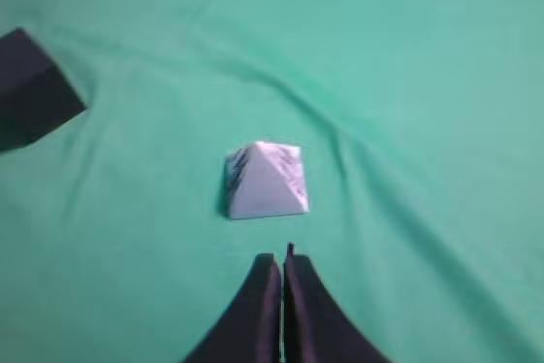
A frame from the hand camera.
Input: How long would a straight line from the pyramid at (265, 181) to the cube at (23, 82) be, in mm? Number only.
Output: 197
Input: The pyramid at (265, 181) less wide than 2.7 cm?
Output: No
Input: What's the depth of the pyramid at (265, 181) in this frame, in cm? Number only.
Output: 34.4
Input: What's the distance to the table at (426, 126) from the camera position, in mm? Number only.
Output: 398
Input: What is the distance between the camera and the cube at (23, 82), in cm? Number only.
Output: 36.0
